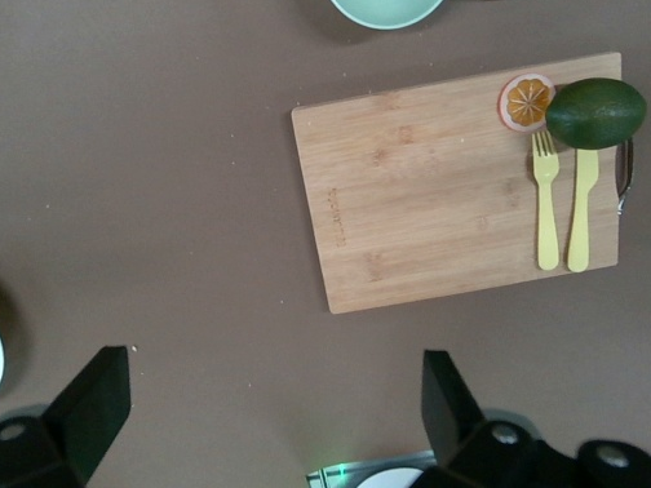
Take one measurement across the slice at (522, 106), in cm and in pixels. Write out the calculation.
True size: about 5.6 cm
Edges: (515, 129), (534, 74)
Apparent size = sqrt((534 - 515)^2 + (129 - 74)^2) = 58 px
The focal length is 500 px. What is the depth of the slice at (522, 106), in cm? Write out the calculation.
Depth = focal length * true size / apparent size = 500 * 5.6 / 58 = 48.3 cm
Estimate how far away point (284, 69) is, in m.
0.497
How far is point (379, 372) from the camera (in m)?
0.607
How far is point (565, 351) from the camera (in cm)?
60.4
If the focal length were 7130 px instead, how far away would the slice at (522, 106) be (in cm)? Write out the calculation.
Depth = focal length * true size / apparent size = 7130 * 5.6 / 58 = 688.4 cm
